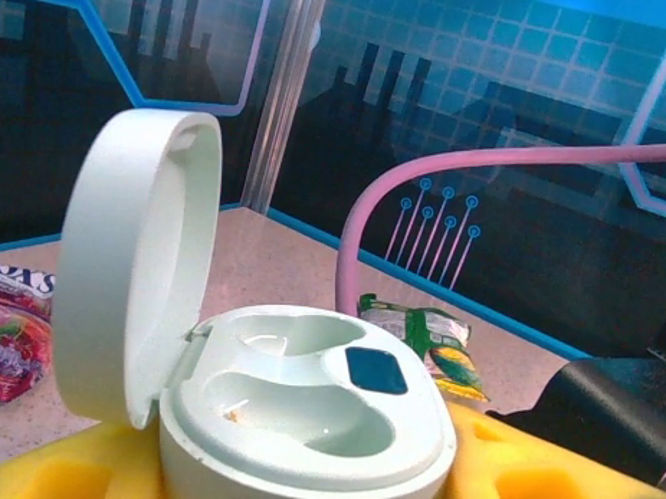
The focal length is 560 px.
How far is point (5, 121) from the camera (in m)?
0.562
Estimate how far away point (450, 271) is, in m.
0.836
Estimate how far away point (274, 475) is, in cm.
5.8
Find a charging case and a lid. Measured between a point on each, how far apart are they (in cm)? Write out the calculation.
Charging case: pixel (324, 414), depth ≈ 7.3 cm
Lid: pixel (143, 210), depth ≈ 5.4 cm
Offset in the image plane ≈ 3.2 cm
Depth offset = 7.3 − 5.4 = 1.9 cm
Distance = √(offset in the image plane² + depth offset²) = √(3.2² + 1.9²) = 3.7 cm
